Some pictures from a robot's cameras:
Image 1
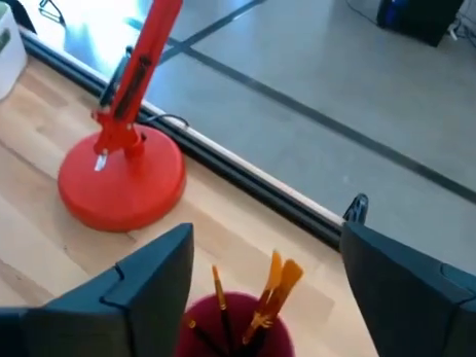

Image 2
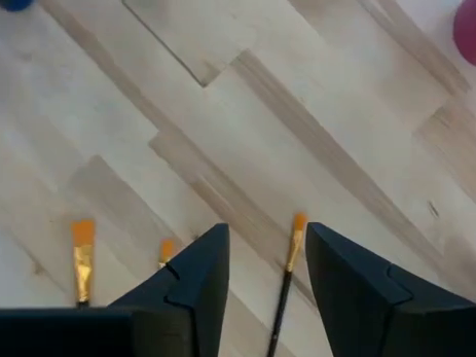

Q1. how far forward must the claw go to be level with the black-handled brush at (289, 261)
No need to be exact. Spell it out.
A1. Eleven centimetres.

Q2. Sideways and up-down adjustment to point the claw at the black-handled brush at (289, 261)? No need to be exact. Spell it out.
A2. Right two centimetres, down eight centimetres.

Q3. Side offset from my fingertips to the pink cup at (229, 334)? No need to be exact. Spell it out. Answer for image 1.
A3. Left two centimetres.

